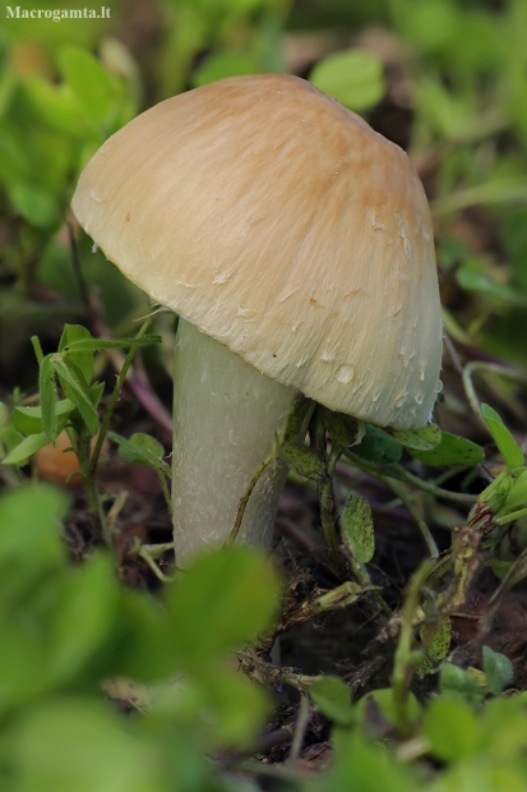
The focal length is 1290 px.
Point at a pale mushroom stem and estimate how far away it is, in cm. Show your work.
Location: (221, 445)
Edges: (213, 340), (223, 539)
Size in the image = √((223 − 213)² + (539 − 340)²) = 199 px
Physical size ≈ 2.8 cm
Distance from the camera = focal length × physical size ÷ size in the image = 1290 × 2.8 ÷ 199 = 18.2 cm
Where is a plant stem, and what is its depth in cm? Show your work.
Location: (406, 649)
Edges: (401, 733), (425, 561)
Size in the image = √((425 − 401)² + (733 − 561)²) = 174 px
Physical size ≈ 1.8 cm
Distance from the camera = focal length × physical size ÷ size in the image = 1290 × 1.8 ÷ 174 = 13.3 cm
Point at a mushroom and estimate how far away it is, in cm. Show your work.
Location: (268, 277)
Edges: (241, 78), (268, 542)
Size in the image = √((268 − 241)² + (542 − 78)²) = 465 px
Physical size ≈ 5.7 cm
Distance from the camera = focal length × physical size ÷ size in the image = 1290 × 5.7 ÷ 465 = 15.8 cm
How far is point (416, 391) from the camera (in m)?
0.164
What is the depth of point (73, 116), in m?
0.246
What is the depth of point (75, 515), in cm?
20.7
